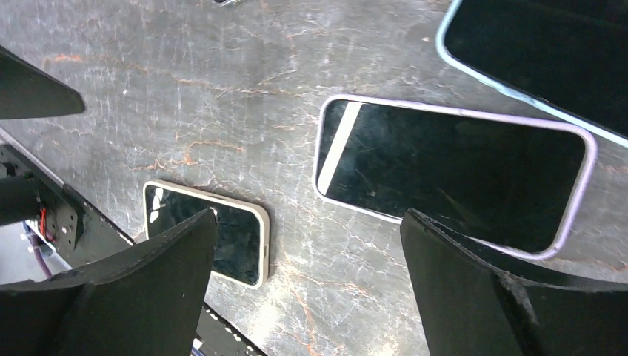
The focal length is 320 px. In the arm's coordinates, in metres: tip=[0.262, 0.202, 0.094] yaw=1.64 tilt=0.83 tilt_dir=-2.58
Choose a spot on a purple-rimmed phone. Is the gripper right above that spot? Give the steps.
Purple-rimmed phone: at (452, 167)
Where the gripper would land: (361, 185)
Error right in the picture ≈ 0.056 m
Error up in the picture ≈ 0.016 m
Picture right, in the arm's axes = (cos(yaw), sin(yaw)) = (cos(1.64), sin(1.64)) = (-0.069, 0.998)
Picture up, in the arm's axes = (-sin(yaw), cos(yaw)) = (-0.998, -0.069)
Move = error right · picture right + error up · picture up = 0.056 · (-0.069, 0.998) + 0.016 · (-0.998, -0.069) = (-0.020, 0.055) m
Goal = tip + move = (0.262, 0.202) + (-0.020, 0.055) = (0.242, 0.257) m
Distance to move = √((-0.020)² + 0.055²) = 0.059 m
Lined up (within 0.02 m)? 0.059 ≥ 0.02, so no
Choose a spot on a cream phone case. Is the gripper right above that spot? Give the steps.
Cream phone case: at (264, 248)
Where the gripper would land: (361, 185)
Error right in the picture ≈ -0.084 m
Error up in the picture ≈ -0.062 m
Picture right, in the arm's axes = (cos(yaw), sin(yaw)) = (cos(1.64), sin(1.64)) = (-0.069, 0.998)
Picture up, in the arm's axes = (-sin(yaw), cos(yaw)) = (-0.998, -0.069)
Move = error right · picture right + error up · picture up = -0.084 · (-0.069, 0.998) + (-0.062) · (-0.998, -0.069) = (0.068, -0.080) m
Goal = tip + move = (0.262, 0.202) + (0.068, -0.080) = (0.330, 0.122) m
Distance to move = √(0.068² + (-0.080)²) = 0.105 m
Lined up (within 0.02 m)? 0.105 ≥ 0.02, so no
